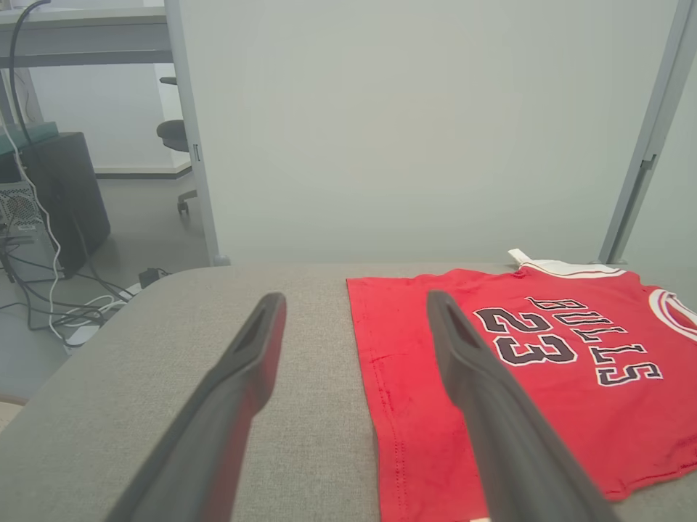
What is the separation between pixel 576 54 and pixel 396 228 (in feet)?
1.687

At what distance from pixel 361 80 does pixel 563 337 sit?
61.7cm

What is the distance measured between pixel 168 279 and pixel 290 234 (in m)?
0.375

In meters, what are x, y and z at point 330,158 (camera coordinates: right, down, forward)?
(-0.038, -0.229, 0.805)

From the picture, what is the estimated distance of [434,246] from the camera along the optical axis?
2.889 feet

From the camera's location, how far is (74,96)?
98.11 inches

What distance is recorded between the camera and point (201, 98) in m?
0.766

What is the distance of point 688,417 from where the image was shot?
264 millimetres

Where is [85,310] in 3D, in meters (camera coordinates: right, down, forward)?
(-0.869, 0.165, 1.180)

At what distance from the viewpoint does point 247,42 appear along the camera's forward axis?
716 millimetres

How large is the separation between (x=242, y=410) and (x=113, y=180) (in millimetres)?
3330

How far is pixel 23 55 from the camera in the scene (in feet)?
3.412

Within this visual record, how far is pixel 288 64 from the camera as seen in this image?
73.0 cm

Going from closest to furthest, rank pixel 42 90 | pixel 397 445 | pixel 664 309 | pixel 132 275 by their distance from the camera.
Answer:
pixel 397 445, pixel 664 309, pixel 132 275, pixel 42 90

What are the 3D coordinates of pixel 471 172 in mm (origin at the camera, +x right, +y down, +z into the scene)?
(281, -200, 804)

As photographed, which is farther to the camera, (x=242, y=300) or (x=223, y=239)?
(x=223, y=239)

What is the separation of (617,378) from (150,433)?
40.9 centimetres

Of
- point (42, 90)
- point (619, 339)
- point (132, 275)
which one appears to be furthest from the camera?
point (42, 90)

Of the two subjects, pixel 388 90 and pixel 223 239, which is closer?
pixel 388 90

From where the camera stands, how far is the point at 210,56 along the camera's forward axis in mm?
729

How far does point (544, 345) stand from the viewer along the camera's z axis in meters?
0.354

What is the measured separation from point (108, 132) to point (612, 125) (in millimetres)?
3052

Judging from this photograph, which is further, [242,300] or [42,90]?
[42,90]
